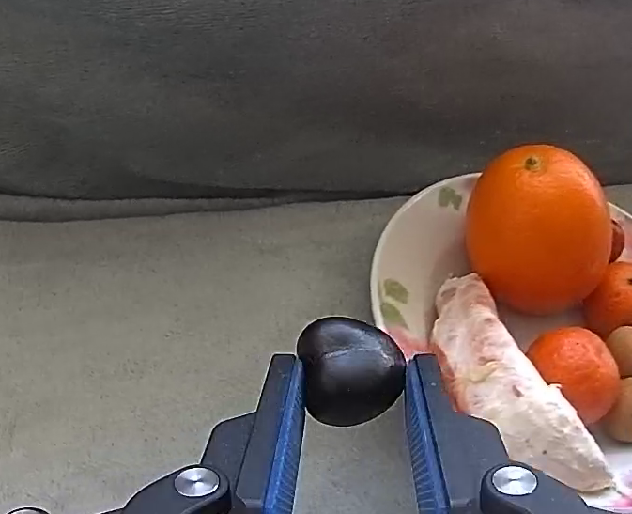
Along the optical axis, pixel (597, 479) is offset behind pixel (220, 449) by 2.8 in.
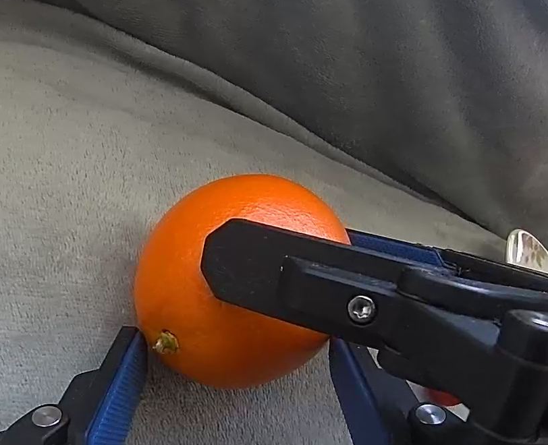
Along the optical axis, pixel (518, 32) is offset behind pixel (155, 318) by 2.7 in.
